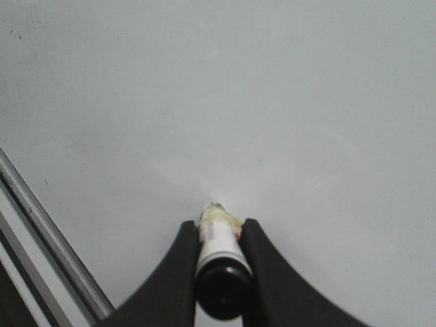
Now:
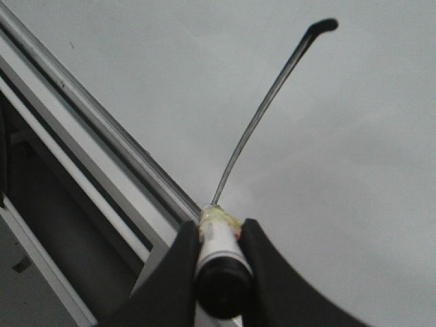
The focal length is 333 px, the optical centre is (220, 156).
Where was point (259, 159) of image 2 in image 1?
hidden
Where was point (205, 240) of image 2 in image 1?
on the gripper
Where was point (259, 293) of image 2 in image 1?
on the gripper
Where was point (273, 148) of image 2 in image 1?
hidden
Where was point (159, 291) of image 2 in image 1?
on the gripper
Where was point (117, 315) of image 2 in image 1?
on the gripper
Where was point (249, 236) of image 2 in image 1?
on the gripper
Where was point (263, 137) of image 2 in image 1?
hidden
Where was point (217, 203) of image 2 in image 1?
hidden
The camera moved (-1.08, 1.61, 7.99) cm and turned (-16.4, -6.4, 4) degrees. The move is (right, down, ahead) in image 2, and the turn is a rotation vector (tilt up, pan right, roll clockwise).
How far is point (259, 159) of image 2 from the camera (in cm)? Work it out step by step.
Same point in image 1: hidden, so can't triangulate
Estimated depth ~ 21.9 cm
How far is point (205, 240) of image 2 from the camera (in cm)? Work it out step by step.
Same point in image 1: it moves with the camera, so can't triangulate
Estimated depth ~ 10.0 cm
